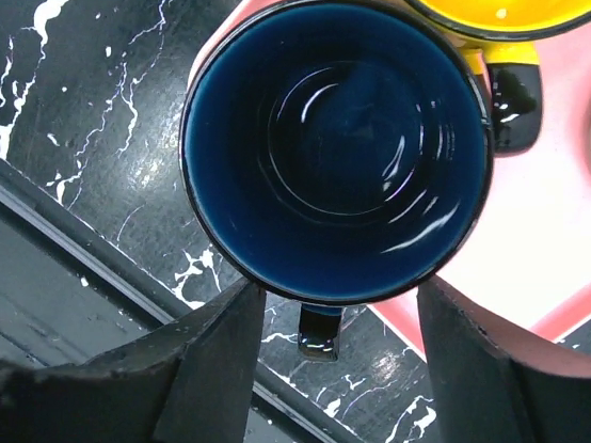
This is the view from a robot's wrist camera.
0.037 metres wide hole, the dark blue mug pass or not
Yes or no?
No
